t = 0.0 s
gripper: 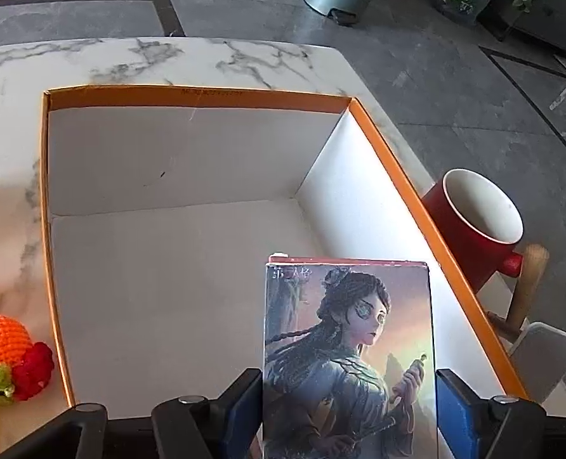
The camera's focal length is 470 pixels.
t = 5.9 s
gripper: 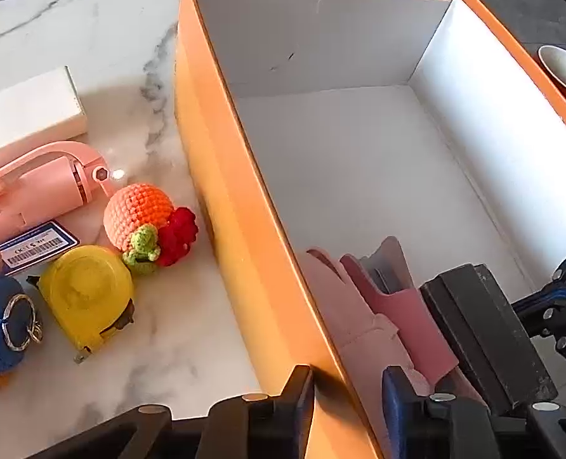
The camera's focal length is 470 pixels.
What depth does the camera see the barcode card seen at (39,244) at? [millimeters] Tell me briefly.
Maybe 254 mm.
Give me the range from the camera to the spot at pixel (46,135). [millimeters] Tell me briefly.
About 286 mm from the camera.
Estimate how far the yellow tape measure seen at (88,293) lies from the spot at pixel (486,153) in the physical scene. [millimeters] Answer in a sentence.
The distance is about 291 mm.
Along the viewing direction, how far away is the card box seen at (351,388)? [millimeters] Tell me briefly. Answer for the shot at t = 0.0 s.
About 131 mm from the camera.
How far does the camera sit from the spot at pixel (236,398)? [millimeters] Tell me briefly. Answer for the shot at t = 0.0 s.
Close to 113 mm.
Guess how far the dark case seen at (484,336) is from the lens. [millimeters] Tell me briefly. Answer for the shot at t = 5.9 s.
Looks like 204 mm.
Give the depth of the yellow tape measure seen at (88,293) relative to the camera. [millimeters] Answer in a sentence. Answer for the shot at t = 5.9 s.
I'd say 239 mm.
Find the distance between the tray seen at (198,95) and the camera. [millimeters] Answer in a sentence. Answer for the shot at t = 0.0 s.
It's 280 mm away.
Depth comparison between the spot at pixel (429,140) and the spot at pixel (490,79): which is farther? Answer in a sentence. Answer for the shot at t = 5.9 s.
The spot at pixel (429,140) is the more distant one.
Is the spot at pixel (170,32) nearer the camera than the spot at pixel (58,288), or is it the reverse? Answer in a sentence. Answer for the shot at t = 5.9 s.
That's the spot at pixel (58,288).
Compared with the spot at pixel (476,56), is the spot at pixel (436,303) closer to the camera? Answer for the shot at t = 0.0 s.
Yes.
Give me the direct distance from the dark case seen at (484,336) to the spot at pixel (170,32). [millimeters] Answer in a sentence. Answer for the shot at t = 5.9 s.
The distance is about 360 mm.
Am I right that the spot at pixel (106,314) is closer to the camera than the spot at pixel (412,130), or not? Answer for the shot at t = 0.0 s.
Yes.
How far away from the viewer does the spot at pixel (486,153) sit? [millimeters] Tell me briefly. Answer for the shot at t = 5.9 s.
Looks like 335 mm.
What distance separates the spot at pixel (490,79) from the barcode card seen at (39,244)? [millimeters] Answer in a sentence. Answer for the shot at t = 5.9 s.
They're about 321 mm apart.
